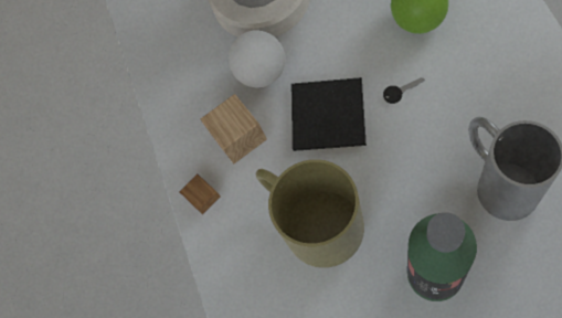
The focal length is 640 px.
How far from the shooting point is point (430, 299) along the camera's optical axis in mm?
646

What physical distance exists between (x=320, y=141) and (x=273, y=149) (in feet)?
0.188

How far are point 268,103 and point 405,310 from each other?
0.955 feet

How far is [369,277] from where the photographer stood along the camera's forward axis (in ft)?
2.205

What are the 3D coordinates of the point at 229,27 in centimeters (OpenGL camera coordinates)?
(-6.4, 16.3, -79.3)

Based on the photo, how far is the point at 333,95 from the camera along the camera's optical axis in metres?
0.750

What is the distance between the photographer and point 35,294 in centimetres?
156.3

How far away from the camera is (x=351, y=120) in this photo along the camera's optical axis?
734mm

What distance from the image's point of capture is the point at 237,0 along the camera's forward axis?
30.59 inches

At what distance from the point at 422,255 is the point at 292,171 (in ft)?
0.535

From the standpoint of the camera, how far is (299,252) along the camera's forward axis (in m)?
0.634

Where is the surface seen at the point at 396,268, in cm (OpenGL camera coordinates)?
(12.3, -11.7, -67.0)

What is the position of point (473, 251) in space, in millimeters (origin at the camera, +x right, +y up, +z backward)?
(165, -79, -536)

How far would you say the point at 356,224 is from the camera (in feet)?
2.014

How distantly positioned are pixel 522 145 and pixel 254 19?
0.349 m

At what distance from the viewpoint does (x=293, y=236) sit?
0.699 metres
